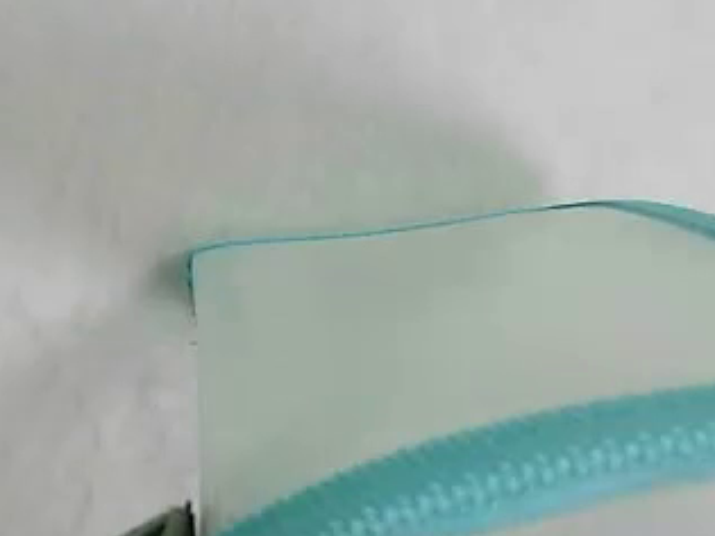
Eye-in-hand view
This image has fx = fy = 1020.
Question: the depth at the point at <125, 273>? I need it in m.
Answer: Its depth is about 0.286 metres.

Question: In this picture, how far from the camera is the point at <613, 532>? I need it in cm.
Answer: It's 30.2 centimetres away.

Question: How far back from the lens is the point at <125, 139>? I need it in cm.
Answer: Looks like 29.1 centimetres.

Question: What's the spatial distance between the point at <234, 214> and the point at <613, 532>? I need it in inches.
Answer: roughly 5.6 inches

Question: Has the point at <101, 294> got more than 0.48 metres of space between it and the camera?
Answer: no

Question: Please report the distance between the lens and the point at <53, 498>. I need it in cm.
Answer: Maybe 27.4 centimetres.

